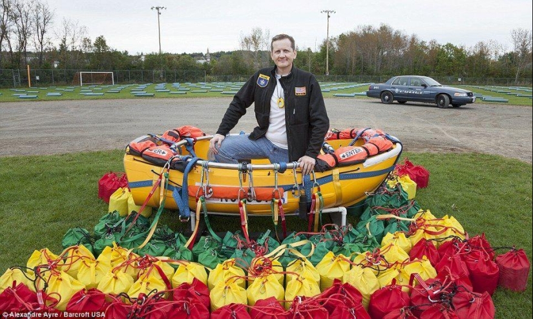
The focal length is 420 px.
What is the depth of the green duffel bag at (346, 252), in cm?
398.4
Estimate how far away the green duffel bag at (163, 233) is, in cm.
432.2
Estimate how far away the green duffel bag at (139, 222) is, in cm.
473.8
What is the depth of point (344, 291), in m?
3.096
